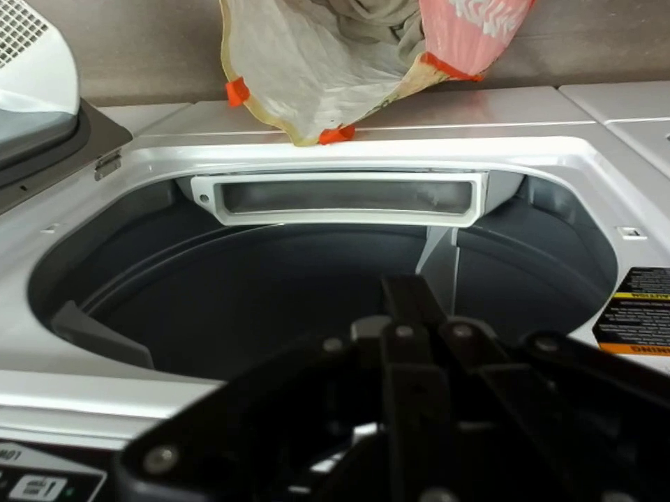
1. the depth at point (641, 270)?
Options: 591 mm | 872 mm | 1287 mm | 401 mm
401 mm
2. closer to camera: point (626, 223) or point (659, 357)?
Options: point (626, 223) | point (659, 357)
point (659, 357)
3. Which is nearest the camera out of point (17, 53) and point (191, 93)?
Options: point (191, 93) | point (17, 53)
point (17, 53)
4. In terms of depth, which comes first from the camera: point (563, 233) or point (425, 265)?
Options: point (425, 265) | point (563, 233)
point (563, 233)
